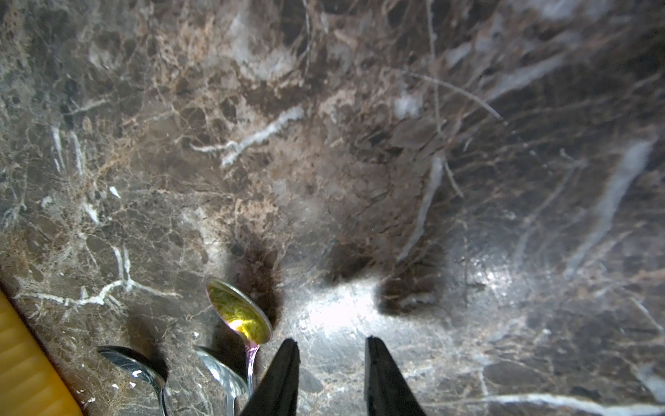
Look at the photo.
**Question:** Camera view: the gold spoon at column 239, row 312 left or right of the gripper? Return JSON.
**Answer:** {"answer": "left"}

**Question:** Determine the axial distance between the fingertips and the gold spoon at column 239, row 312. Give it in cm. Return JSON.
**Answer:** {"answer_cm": 2.6}

